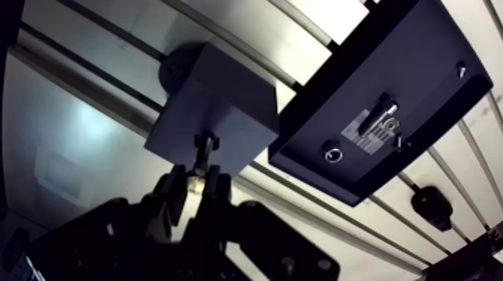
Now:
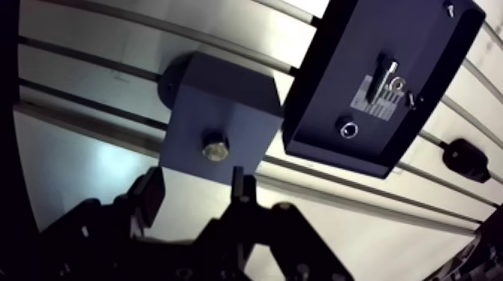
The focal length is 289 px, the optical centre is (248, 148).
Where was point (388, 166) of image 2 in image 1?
[360, 196]
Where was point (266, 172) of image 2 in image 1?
[244, 173]
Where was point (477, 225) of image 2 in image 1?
[426, 266]
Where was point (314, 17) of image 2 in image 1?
[332, 41]
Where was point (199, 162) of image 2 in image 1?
[183, 153]
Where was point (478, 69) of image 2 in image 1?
[469, 129]
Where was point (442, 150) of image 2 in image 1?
[413, 193]
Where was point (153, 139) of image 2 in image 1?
[141, 115]
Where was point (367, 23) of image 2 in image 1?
[381, 62]
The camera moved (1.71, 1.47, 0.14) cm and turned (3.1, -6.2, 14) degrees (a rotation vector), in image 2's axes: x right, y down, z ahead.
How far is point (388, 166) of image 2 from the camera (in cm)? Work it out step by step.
Same point in image 1: (360, 196)
Lens distortion: too large to triangulate
Depth ≈ 28.5 cm
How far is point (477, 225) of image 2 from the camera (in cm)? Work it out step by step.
Same point in image 1: (426, 266)
Lens distortion: too large to triangulate
Depth ≈ 43.2 cm
